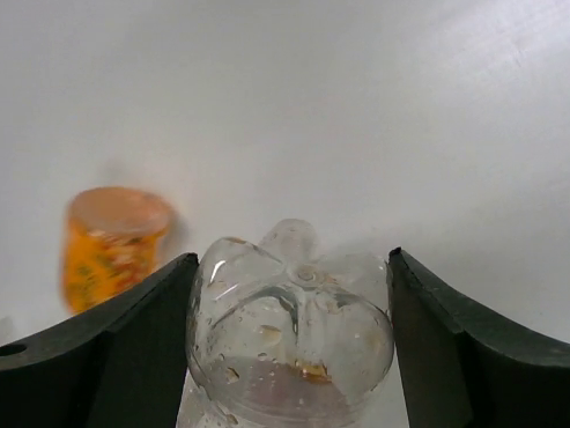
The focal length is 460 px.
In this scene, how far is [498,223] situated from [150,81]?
0.242 meters

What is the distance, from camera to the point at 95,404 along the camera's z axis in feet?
0.258

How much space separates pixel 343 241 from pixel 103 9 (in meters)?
0.238

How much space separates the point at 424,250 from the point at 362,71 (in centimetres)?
10.5

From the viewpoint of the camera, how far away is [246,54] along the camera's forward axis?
28.0 cm

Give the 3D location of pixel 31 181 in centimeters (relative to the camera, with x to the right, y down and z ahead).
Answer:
(-21.4, -2.8, 39.6)

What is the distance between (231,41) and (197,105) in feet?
0.158

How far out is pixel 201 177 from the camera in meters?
0.312

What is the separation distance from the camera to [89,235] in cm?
27.8

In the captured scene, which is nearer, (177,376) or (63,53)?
(177,376)

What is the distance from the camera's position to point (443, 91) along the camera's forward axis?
0.754 ft

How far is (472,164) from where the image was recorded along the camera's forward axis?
229 millimetres

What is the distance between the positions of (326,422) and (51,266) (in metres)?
0.338

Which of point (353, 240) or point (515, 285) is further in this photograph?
point (353, 240)

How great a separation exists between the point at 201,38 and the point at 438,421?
0.268 m

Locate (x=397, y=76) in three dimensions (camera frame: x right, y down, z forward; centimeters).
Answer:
(6.0, -7.3, 23.9)

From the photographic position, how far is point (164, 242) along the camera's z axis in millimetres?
336

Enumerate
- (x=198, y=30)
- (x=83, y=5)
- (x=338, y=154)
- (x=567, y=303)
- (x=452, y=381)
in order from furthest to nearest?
(x=83, y=5)
(x=198, y=30)
(x=338, y=154)
(x=567, y=303)
(x=452, y=381)

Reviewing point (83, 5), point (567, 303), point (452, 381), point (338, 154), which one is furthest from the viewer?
point (83, 5)

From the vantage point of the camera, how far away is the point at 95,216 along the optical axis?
0.287 meters

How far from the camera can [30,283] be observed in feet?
1.382

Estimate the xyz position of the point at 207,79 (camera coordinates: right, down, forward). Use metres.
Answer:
(-0.050, -0.087, 0.296)

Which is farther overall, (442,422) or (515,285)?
(515,285)
